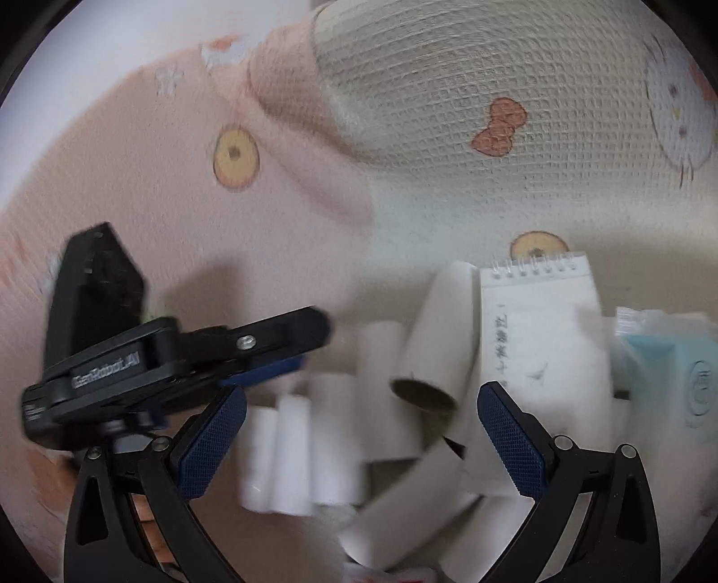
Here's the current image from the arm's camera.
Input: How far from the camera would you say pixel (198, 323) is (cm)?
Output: 21.0 centimeters.
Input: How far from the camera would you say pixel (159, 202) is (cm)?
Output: 19.4 centimeters.
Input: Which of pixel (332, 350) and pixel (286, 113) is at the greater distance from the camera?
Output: Pixel (332, 350).
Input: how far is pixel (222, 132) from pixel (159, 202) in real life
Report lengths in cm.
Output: 9.2 centimeters.
